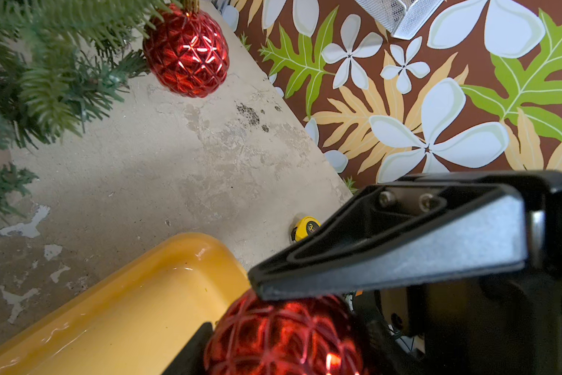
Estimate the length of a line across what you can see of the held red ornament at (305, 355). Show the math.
True size ≈ 5.2 cm
Edges: (203, 355), (372, 355)
Size in the image = 372 - 203 = 169 px
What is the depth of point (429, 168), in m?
0.581
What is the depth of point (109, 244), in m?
0.277
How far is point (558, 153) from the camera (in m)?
0.451
